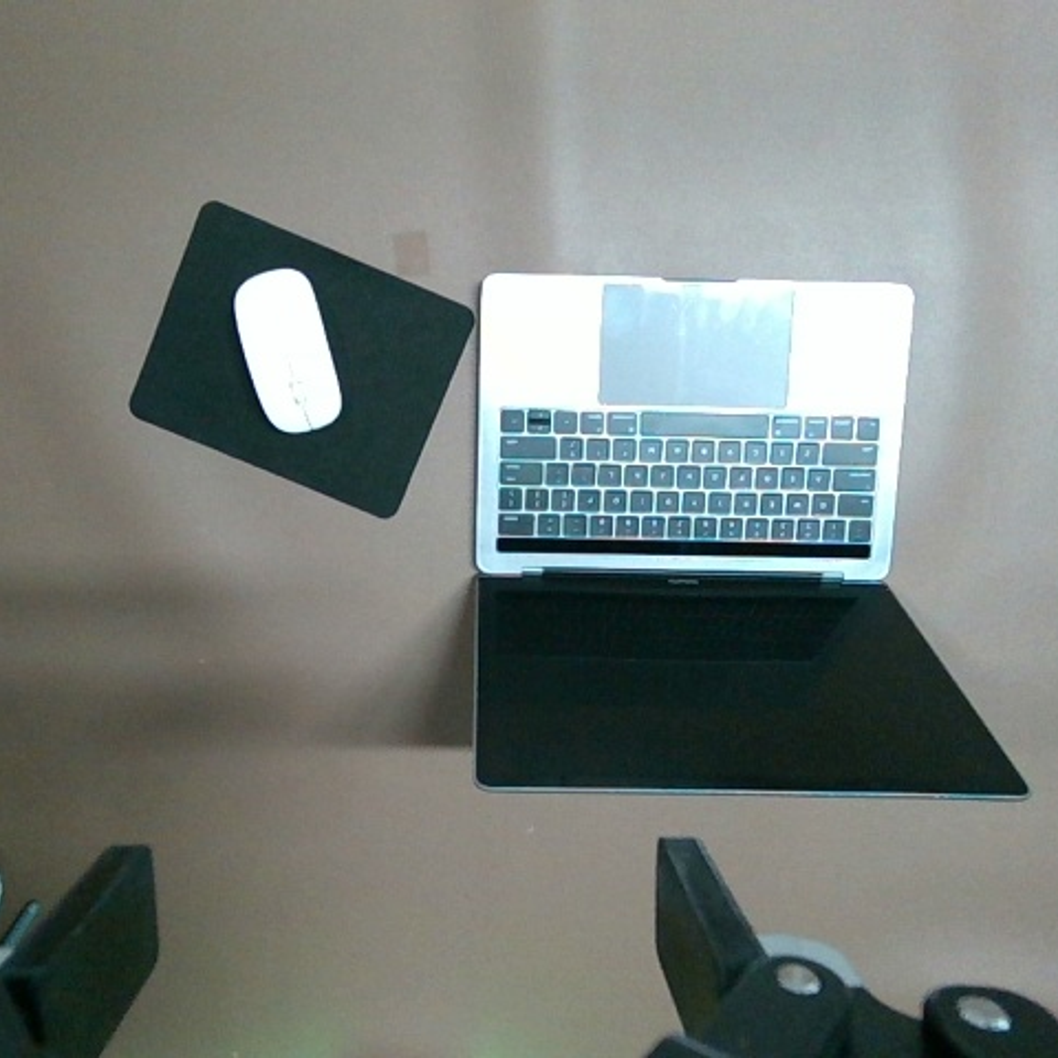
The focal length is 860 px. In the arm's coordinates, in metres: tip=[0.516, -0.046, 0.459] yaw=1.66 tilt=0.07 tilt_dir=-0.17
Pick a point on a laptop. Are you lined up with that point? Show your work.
Laptop: at (693, 629)
Where the gripper would land: (460, 527)
Gap right in the picture ≈ 0.158 m
Gap up in the picture ≈ -0.066 m
Picture right, in the arm's axes = (cos(yaw), sin(yaw)) = (cos(1.66), sin(1.66)) = (-0.089, 0.996)
Picture up, in the arm's axes = (-sin(yaw), cos(yaw)) = (-0.996, -0.089)
Move = gap right × picture right + gap up × picture up = 0.158 × (-0.089, 0.996) + (-0.066) × (-0.996, -0.089) = (0.052, 0.163) m
New position = tip + move = (0.516, -0.046) + (0.052, 0.163) = (0.568, 0.117) m
Distance to move = √(0.052² + 0.163²) = 0.171 m
Lined up (within 0.02 m)? 0.171 ≥ 0.02, so no
